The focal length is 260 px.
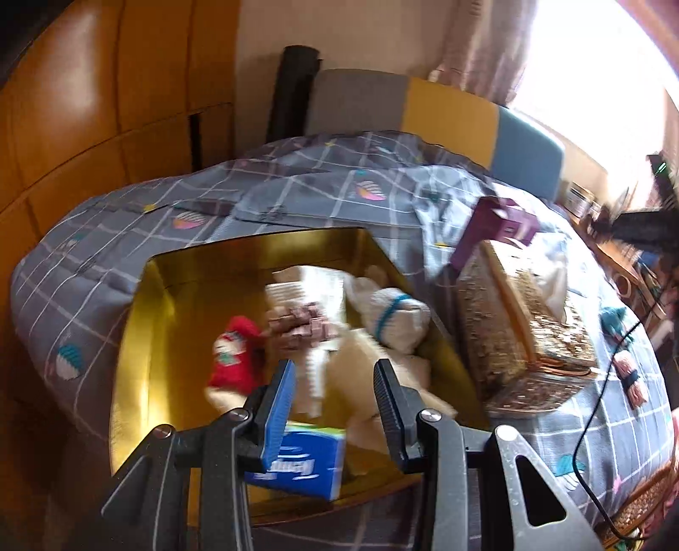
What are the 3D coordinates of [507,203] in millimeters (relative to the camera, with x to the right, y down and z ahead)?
(222, -117, 263)

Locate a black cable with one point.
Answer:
(597,405)

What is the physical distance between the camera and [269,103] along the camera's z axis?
3.493 ft

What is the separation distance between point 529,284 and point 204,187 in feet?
2.06

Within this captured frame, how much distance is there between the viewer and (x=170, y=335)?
0.24m

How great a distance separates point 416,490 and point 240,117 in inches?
63.22

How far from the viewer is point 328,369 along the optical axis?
0.20 m

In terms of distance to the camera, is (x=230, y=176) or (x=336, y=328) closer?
(x=336, y=328)

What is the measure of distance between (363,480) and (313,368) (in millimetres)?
101

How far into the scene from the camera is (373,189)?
528 mm

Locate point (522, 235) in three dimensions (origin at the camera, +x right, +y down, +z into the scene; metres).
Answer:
(0.261, -0.082, 0.284)

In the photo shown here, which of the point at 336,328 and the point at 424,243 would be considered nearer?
the point at 336,328

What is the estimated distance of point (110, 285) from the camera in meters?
0.28

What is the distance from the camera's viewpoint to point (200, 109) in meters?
0.84

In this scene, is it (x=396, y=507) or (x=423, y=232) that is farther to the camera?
(x=423, y=232)

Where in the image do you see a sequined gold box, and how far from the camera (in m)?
[526,334], 0.157 m

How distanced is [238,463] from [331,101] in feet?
3.70

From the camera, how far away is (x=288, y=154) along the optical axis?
596mm

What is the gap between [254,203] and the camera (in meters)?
0.44

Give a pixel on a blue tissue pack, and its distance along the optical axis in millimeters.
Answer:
[306, 462], 144 millimeters

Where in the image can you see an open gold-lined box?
[144,356]
